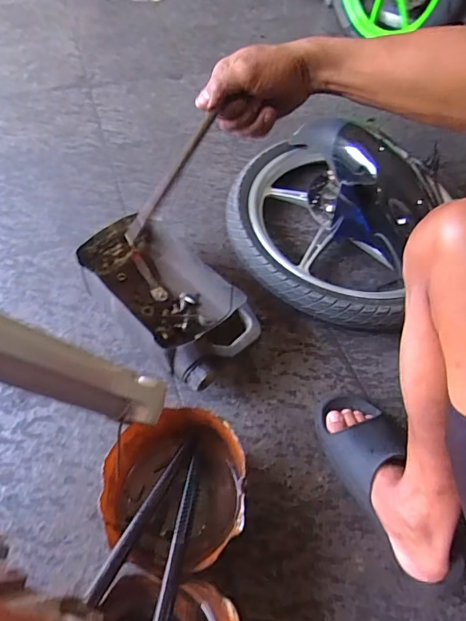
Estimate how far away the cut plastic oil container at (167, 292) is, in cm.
79.4
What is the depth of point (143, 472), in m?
0.544
